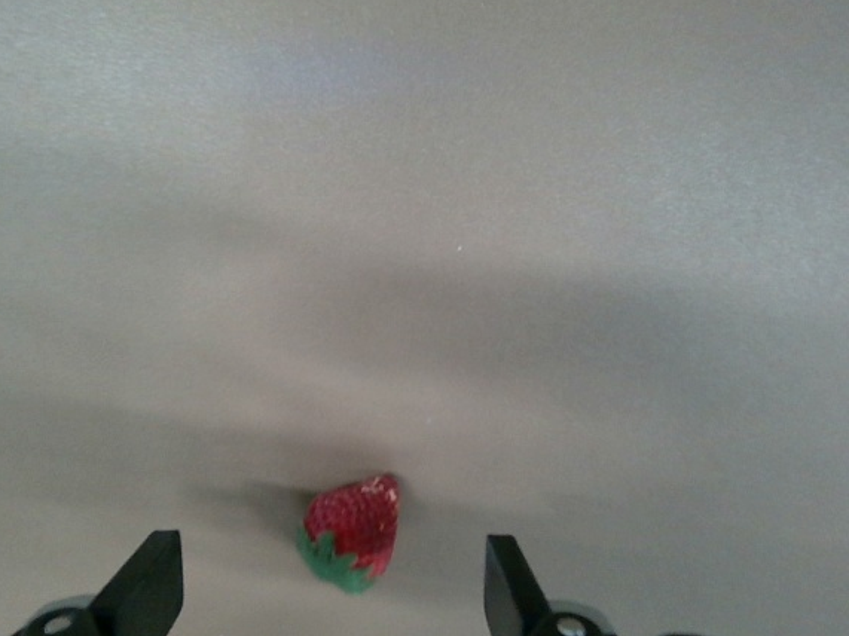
Does a 0.01 meters opening suffice to grasp the red strawberry at <348, 532> across its width? Answer yes or no.
Answer: No.
What is the depth value of the red strawberry at <348, 532>, in metres? Number only.
Answer: 0.174
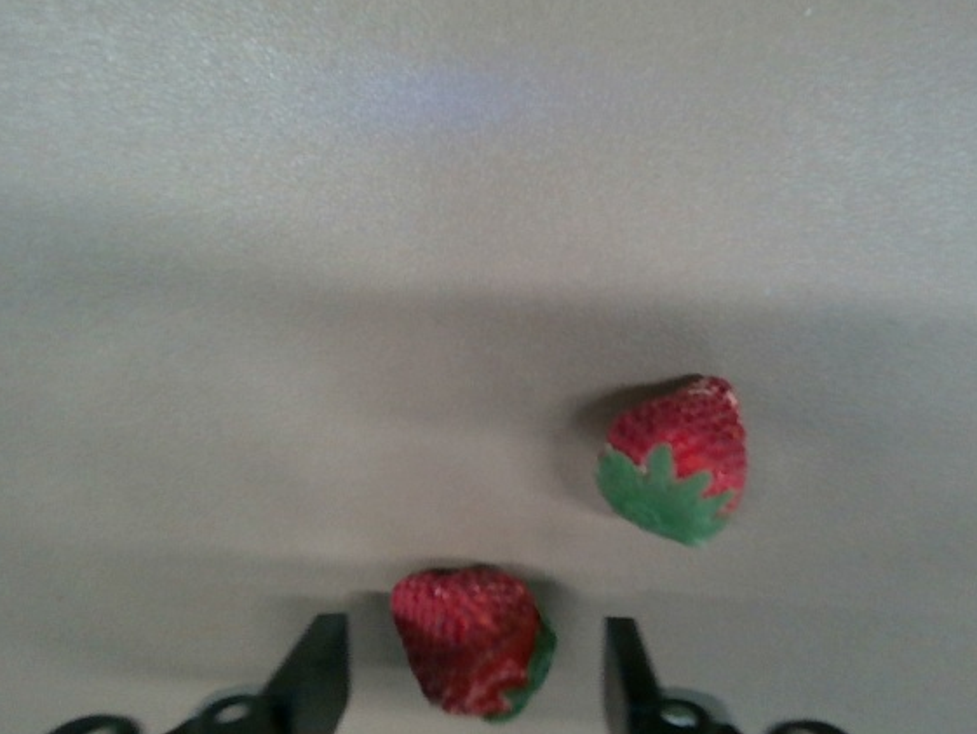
What is the depth value of the red strawberry at <479, 645>, in metres? Number only.
Answer: 0.147
